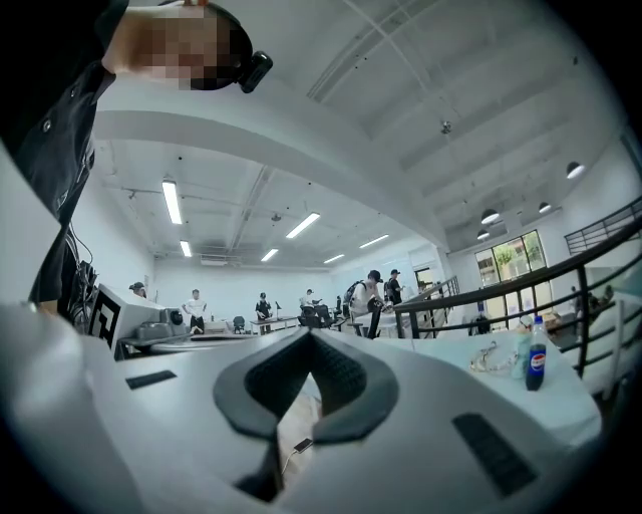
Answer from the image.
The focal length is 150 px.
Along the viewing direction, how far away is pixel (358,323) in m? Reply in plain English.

In camera coordinates, pixel (358,323) has a depth of 2.2m.

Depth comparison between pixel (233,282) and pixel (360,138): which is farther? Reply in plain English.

Of the pair pixel (233,282) and pixel (360,138), the one farther out is pixel (233,282).

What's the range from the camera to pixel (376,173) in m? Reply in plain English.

From where the picture was taken, pixel (376,173) is about 1.8m away.

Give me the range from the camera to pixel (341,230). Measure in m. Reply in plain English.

Along the camera's viewing axis, pixel (341,230) is 5.7m out.

